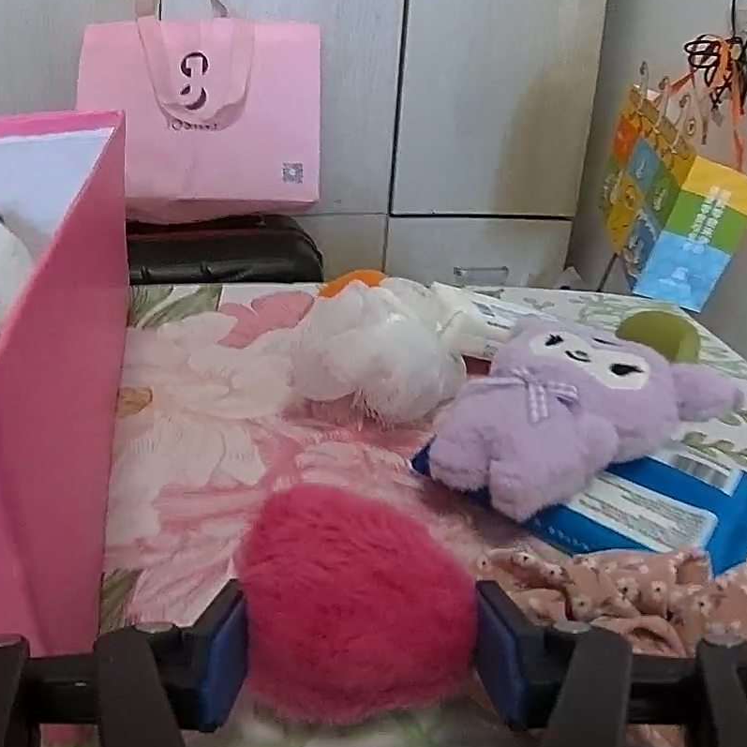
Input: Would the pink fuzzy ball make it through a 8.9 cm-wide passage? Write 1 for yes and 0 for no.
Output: 1
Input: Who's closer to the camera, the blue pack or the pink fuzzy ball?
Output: That's the pink fuzzy ball.
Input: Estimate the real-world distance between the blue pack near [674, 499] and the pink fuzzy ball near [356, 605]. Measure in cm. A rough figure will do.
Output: About 16 cm, straight-line.
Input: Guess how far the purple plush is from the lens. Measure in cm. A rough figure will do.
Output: About 23 cm from the camera.
